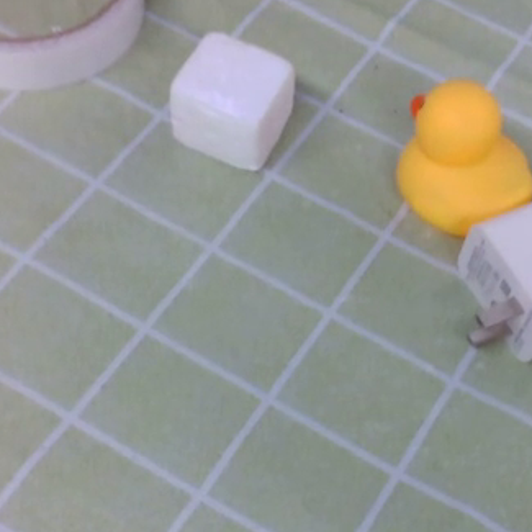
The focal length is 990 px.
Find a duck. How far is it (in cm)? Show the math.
Position in the image: (464, 174)
Endpoints: (399, 188), (501, 134)
Size in the image = sqrt((501 - 399)^2 + (188 - 134)^2) = 115 px
Physical size: about 4.2 cm
Distance from the camera = focal length * physical size / size in the image = 990 * 4.2 / 115 = 36.2 cm
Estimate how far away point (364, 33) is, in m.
0.42
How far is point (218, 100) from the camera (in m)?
0.36
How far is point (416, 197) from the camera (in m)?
0.37
